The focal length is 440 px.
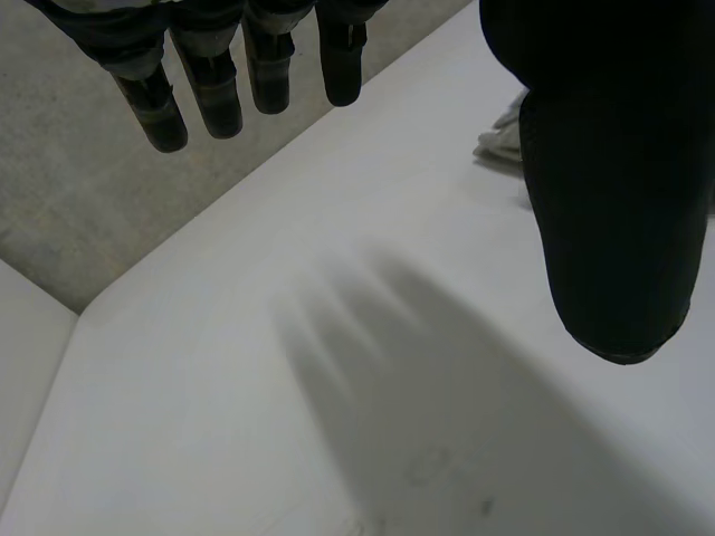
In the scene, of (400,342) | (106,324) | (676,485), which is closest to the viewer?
(676,485)

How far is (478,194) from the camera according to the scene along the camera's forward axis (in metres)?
0.31

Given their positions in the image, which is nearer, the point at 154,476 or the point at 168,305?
the point at 154,476

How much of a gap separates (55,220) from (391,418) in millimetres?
589

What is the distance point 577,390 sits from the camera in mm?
172

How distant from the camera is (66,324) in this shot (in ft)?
1.91

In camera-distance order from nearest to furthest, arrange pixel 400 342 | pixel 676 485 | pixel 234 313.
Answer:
1. pixel 676 485
2. pixel 400 342
3. pixel 234 313

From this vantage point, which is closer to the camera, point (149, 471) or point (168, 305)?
point (149, 471)

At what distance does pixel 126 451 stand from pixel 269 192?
0.34 meters

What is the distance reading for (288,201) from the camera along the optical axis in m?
0.51

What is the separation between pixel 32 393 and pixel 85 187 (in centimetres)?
27.9

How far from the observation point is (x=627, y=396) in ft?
0.53

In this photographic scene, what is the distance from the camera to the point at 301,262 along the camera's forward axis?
1.279 feet

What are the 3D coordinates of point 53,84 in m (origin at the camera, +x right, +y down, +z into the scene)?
(-0.376, -0.231, 0.535)

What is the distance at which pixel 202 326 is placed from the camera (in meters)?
0.41

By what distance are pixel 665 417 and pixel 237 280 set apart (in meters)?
0.37

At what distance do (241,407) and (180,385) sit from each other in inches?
3.67

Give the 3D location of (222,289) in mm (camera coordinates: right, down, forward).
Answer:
(-136, 18, 439)

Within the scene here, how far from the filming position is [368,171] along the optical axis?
449 millimetres

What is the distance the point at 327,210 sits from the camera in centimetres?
43.7

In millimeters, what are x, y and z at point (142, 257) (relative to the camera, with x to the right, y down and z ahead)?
(-320, -21, 646)

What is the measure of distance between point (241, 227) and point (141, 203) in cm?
19.6

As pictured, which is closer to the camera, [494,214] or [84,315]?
[494,214]
